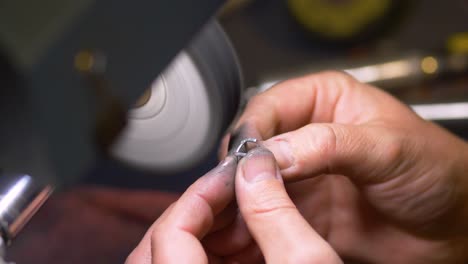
What's the camera's distance to the spinning disc at <184, 107>? Use a full sentence.
Answer:
The estimated depth of the spinning disc at <184, 107> from the camera is 53.2 cm.
